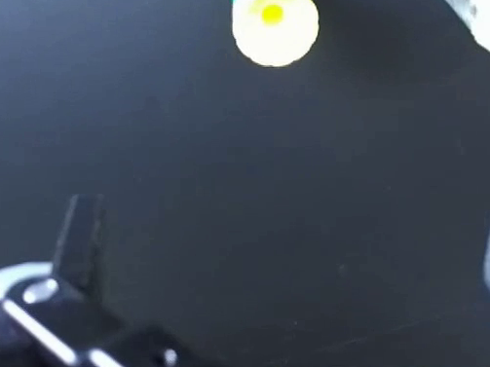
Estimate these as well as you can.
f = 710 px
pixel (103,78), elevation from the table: 0.0 centimetres.
